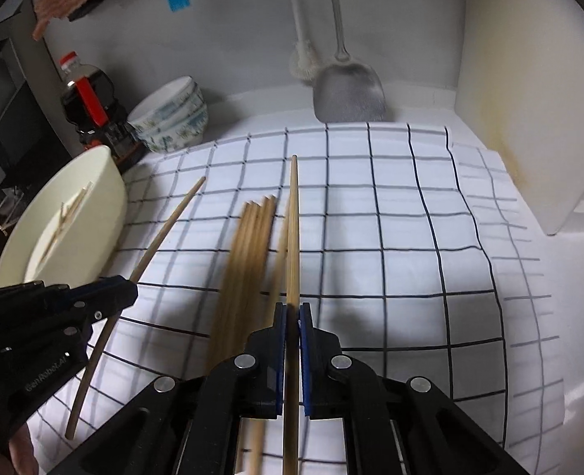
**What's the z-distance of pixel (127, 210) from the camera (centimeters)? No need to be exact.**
29

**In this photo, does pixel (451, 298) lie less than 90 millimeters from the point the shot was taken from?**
No

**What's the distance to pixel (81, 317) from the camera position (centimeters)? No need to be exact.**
9

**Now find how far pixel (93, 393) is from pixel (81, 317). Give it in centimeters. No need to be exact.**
14

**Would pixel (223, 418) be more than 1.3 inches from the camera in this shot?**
Yes

